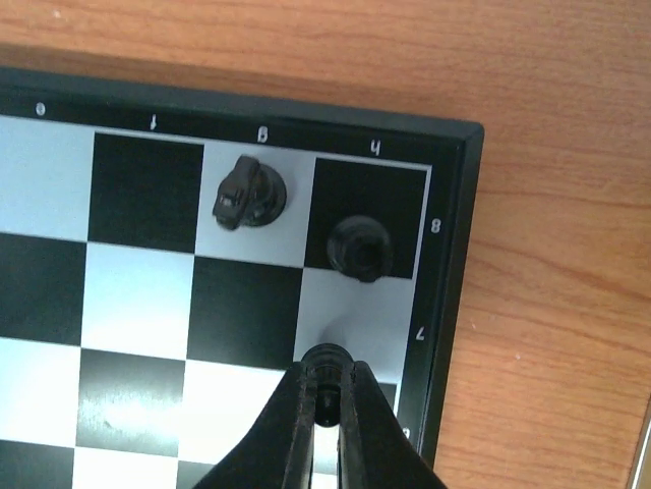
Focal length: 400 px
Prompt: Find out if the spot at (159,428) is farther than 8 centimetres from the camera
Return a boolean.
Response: True

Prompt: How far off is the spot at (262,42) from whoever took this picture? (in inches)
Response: Estimated at 5 inches.

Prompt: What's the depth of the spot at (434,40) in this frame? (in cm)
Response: It's roughly 12 centimetres from the lens.

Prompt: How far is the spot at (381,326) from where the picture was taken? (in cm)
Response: About 12 centimetres.

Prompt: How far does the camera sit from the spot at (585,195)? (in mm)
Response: Approximately 129 millimetres.

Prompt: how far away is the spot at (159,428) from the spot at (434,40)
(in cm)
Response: About 15 centimetres, straight-line.

